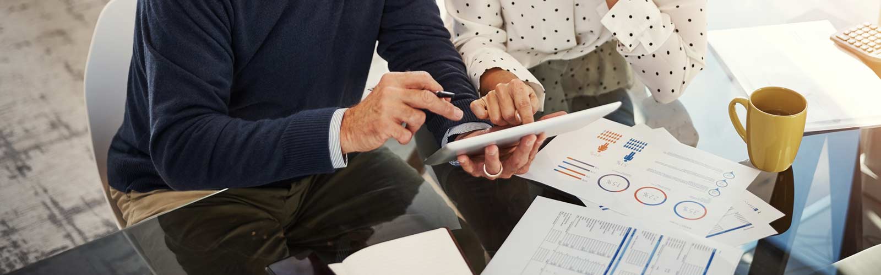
How much distance separates the camera from the printed chart document at column 642, row 176, in millimetres? A rough figure will do.
Answer:
1218
what is distance between point column 837, row 94 and the yellow ceramic mug at column 772, row 126
Use millimetres. A rough figure will do.
Answer:
209
Could you estimate how far the white tablet at column 520, row 132 is from the camera, in millimetres? A rough figure will do.
Answer:
1169
Please identify which of point column 256, row 109 and point column 543, row 221 is nearest the camera.
Answer:
point column 543, row 221
